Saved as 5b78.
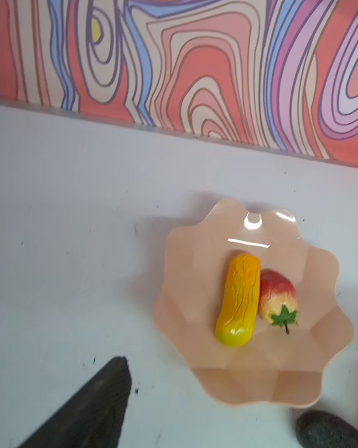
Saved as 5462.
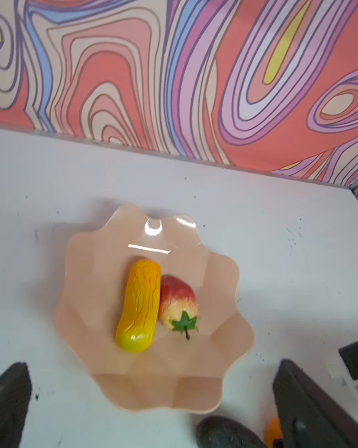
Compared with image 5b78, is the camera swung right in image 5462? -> Yes
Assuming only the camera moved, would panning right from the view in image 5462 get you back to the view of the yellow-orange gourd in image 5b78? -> No
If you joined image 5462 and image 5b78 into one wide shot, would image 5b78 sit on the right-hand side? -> No
